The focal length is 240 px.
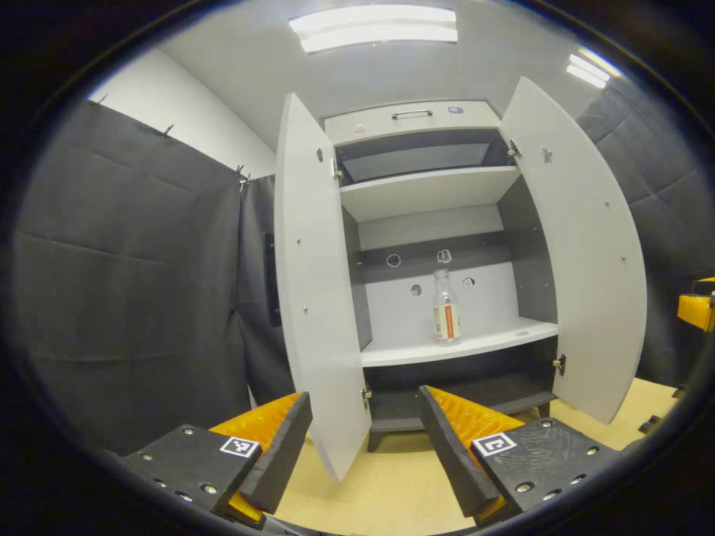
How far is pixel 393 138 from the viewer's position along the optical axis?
1.924 ft

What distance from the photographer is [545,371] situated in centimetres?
43.1

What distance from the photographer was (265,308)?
1.018 metres

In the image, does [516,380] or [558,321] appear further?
[516,380]

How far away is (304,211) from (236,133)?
2.252 m

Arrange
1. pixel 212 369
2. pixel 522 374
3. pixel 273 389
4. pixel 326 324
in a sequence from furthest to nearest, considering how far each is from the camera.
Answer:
pixel 273 389
pixel 212 369
pixel 522 374
pixel 326 324

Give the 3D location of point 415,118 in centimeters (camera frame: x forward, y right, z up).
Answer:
(55.3, 16.4, 49.6)

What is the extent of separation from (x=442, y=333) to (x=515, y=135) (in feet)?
2.015

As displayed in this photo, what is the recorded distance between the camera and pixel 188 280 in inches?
32.24

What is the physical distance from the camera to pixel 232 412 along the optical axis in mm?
757

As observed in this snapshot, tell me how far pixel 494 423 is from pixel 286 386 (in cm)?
108.8

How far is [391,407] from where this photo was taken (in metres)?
0.559

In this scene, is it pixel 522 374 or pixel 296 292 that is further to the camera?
pixel 522 374

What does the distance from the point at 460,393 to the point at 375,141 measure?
0.870 m

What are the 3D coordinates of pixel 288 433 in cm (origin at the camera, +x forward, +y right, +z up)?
(9.5, -3.8, -10.1)

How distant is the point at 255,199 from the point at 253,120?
5.827 ft

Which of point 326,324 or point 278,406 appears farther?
point 326,324

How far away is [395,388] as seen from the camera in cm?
68.8

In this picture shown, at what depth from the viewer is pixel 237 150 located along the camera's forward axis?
1.774m

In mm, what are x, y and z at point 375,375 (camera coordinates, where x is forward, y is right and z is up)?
(702, 55, -398)

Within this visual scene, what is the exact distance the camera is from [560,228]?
36.2 centimetres

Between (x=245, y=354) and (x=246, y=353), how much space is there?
0.047ft

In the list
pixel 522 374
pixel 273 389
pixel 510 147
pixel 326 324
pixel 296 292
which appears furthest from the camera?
pixel 273 389
